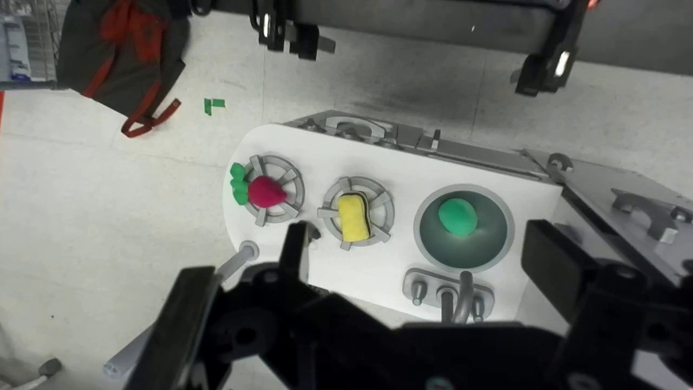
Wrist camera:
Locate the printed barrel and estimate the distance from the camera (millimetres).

no printed barrel in this image

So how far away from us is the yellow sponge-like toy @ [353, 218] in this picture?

approximately 659 millimeters

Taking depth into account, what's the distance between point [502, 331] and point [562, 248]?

approximately 56 millimeters

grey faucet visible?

yes

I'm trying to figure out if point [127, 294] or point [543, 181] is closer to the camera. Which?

point [543, 181]

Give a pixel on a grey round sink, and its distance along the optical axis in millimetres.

[487, 241], 669 millimeters

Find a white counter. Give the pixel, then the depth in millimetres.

[400, 179], 681 millimeters

